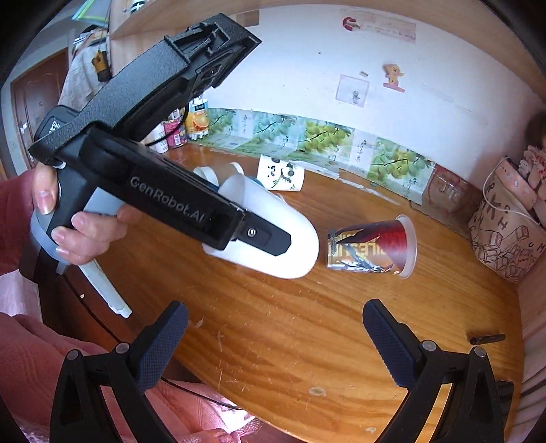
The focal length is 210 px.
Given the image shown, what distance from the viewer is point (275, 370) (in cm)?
19.6

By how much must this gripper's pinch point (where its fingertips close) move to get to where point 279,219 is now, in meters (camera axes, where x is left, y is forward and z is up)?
(-0.001, 0.019, 0.051)

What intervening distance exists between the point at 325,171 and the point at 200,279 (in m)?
0.370

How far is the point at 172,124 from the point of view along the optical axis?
0.535m

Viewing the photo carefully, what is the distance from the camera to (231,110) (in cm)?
57.9

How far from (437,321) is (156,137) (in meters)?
0.830

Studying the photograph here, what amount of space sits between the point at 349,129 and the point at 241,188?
439 mm

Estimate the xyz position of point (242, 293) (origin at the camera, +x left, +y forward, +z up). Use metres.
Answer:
(0.043, 0.262, -0.068)

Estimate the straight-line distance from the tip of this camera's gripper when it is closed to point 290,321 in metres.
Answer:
0.125

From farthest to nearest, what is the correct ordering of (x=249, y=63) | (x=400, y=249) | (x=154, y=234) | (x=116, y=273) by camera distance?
1. (x=249, y=63)
2. (x=154, y=234)
3. (x=116, y=273)
4. (x=400, y=249)

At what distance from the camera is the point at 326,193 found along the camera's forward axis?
41.8cm

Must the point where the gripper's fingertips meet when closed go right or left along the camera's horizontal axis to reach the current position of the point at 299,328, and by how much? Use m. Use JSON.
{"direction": "right", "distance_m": 0.025}

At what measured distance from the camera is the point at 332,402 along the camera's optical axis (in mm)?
169

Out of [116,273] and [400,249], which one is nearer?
[400,249]

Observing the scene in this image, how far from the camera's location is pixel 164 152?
0.580 meters

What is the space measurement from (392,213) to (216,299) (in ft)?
1.202

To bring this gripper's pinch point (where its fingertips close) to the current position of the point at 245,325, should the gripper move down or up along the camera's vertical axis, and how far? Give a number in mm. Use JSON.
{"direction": "down", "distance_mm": 64}

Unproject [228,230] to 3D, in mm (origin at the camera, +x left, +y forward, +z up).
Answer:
(20, 84, 4)

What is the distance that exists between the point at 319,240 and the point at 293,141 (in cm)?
36.5

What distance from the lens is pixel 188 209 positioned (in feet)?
0.253

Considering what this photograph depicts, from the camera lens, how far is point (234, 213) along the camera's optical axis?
0.275 ft

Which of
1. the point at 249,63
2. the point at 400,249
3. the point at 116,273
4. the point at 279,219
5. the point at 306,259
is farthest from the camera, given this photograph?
the point at 249,63

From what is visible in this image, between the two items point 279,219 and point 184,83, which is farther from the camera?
point 279,219

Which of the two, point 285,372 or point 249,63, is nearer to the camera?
point 285,372

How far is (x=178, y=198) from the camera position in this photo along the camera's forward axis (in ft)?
0.243

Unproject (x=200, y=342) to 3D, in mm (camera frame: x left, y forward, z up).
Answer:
(89, 213, -119)

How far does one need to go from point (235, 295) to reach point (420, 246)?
331 mm
